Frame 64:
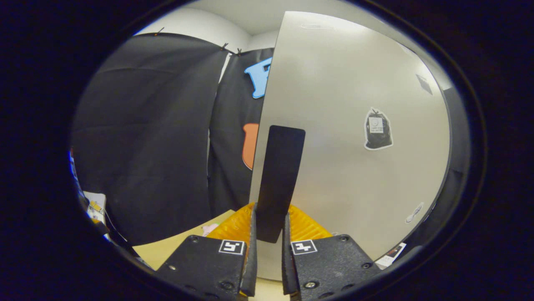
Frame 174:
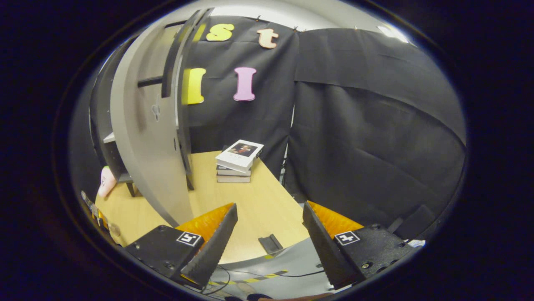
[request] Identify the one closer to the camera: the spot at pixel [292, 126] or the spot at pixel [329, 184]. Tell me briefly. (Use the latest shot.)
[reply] The spot at pixel [329, 184] is closest.
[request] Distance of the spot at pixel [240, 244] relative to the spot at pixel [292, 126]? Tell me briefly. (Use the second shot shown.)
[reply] The distance is about 93.4 cm.
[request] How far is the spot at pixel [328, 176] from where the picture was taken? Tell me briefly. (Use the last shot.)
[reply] Close to 84.8 cm.
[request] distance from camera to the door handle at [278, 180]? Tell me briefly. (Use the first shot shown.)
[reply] Somewhere near 11.4 cm.
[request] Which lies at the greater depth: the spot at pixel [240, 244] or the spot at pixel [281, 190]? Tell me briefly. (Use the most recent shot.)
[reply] Looks like the spot at pixel [281, 190].
